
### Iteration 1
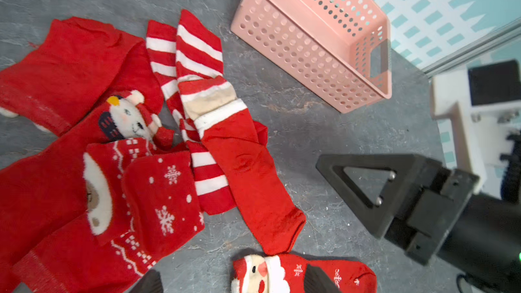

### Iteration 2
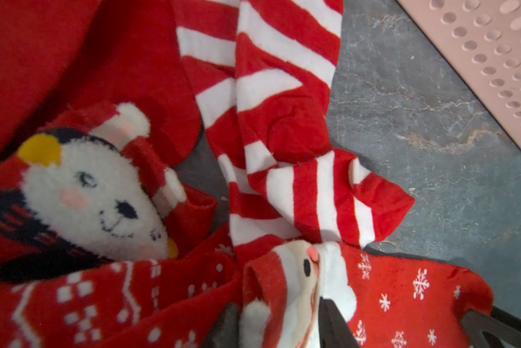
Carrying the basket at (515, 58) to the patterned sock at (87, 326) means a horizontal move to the left in the frame.
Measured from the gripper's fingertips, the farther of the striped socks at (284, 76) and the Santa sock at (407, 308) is the Santa sock.
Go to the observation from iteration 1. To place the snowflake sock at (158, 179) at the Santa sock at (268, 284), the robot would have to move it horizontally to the right in the image.
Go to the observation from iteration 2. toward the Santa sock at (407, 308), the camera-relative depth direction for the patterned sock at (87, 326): farther
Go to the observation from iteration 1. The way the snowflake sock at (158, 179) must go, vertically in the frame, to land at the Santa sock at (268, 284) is down.
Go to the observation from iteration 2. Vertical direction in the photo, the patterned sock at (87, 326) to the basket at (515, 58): up.
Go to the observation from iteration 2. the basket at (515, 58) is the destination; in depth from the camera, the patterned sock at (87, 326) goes farther
